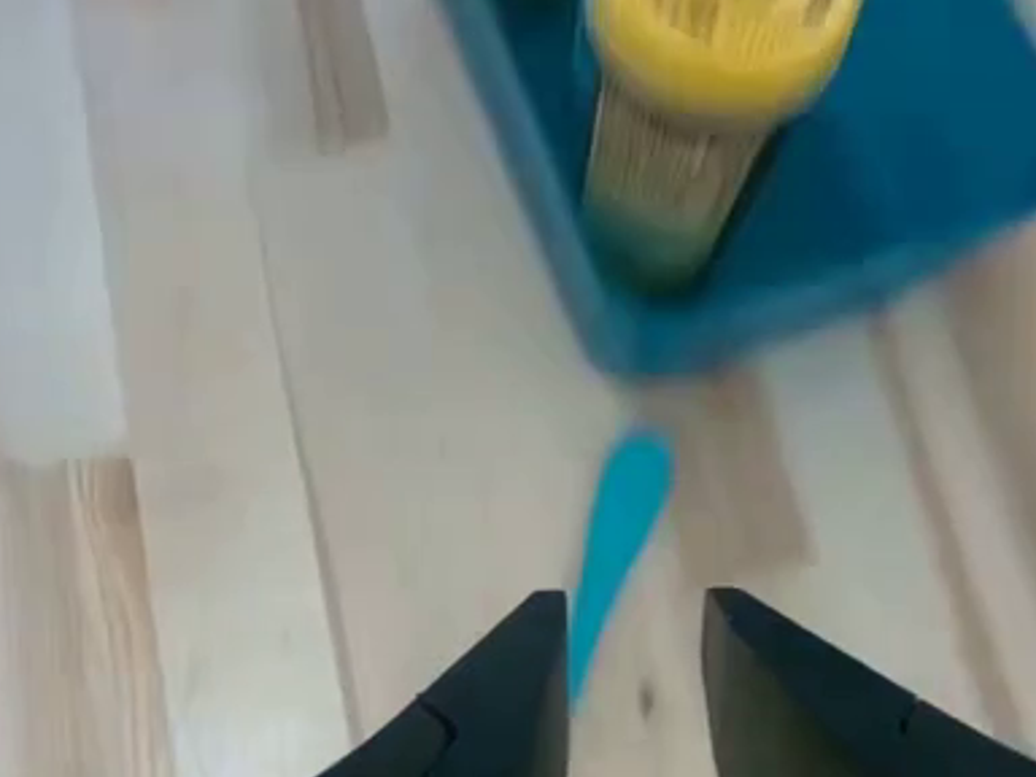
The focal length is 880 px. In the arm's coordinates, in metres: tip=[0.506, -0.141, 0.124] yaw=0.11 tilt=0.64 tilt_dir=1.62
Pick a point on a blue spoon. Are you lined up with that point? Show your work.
Blue spoon: at (635, 481)
Spot straight below the gripper: (587, 687)
Gap right in the picture ≈ 0.014 m
Gap up in the picture ≈ 0.056 m
Picture right, in the arm's axes = (cos(yaw), sin(yaw)) = (cos(0.11), sin(0.11)) = (0.994, 0.110)
Picture up, in the arm's axes = (-sin(yaw), cos(yaw)) = (-0.110, 0.994)
Move = gap right * picture right + gap up * picture up = 0.014 * (0.994, 0.110) + 0.056 * (-0.110, 0.994) = (0.008, 0.057) m
Goal = tip + move = (0.506, -0.141) + (0.008, 0.057) = (0.514, -0.084) m
Distance to move = sqrt(0.008^2 + 0.057^2) = 0.058 m
Lined up (within 0.02 m)? 0.058 >= 0.02, so no
